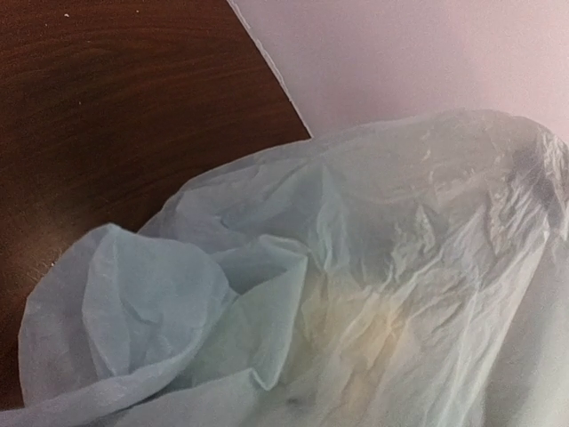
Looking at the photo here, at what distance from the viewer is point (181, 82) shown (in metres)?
0.341

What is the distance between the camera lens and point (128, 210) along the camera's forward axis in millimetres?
255

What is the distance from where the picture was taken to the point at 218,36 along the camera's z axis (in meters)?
0.416

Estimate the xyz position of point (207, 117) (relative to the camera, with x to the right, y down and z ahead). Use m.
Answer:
(-0.109, -0.134, 0.359)

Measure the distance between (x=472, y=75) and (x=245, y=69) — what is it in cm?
37.4

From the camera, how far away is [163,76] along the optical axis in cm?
32.0

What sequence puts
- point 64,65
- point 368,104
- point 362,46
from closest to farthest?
point 64,65
point 362,46
point 368,104

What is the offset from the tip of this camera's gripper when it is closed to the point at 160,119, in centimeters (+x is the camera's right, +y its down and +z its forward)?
(-15.2, -17.0, 21.2)

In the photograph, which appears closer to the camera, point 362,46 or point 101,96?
point 101,96

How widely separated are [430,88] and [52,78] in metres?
0.532

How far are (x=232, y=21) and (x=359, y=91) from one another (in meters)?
0.267

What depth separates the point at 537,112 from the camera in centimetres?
35.7

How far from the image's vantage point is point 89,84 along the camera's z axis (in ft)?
0.802

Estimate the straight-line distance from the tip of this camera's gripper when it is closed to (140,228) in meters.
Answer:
0.227

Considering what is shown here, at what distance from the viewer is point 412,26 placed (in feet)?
1.296

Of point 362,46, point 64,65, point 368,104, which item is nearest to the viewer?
point 64,65

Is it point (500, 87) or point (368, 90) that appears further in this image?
point (368, 90)

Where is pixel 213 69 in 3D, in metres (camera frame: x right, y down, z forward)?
(-0.115, -0.223, 0.389)

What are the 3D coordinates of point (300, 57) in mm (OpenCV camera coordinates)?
(16, -315, 514)

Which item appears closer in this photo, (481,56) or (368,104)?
(481,56)

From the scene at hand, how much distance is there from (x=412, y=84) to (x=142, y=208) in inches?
17.77

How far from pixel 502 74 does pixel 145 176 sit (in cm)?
53.2

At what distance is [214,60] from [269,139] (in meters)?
0.150

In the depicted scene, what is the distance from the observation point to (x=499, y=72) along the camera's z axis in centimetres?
36.3

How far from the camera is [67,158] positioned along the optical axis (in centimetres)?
21.7

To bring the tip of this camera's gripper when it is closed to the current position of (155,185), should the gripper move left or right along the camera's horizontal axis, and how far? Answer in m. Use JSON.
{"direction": "left", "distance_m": 0.142}
